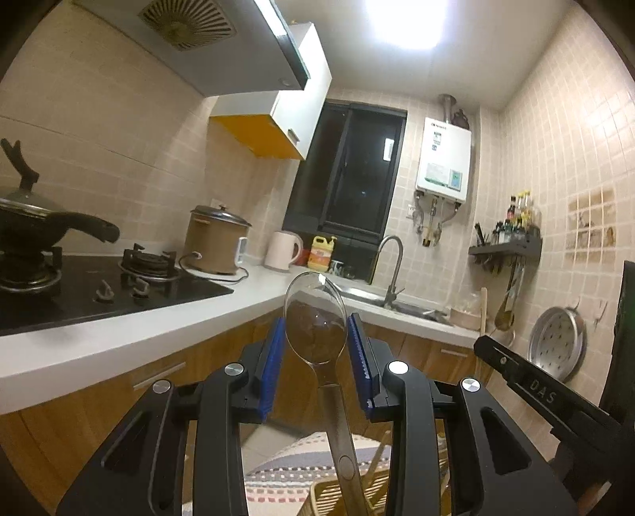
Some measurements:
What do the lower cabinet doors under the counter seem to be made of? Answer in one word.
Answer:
Wood
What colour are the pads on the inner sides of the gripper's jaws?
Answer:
Blue
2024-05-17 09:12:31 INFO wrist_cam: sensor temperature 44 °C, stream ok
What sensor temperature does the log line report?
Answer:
The log line reports a sensor temperature of 44 °C.
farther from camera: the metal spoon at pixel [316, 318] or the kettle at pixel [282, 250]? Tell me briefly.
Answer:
The kettle, it's more distant.
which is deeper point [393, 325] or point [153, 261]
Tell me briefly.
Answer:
I think point [393, 325].
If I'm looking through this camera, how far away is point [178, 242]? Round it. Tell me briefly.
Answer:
I'd say 118 cm.
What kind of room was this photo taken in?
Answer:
A home kitchen
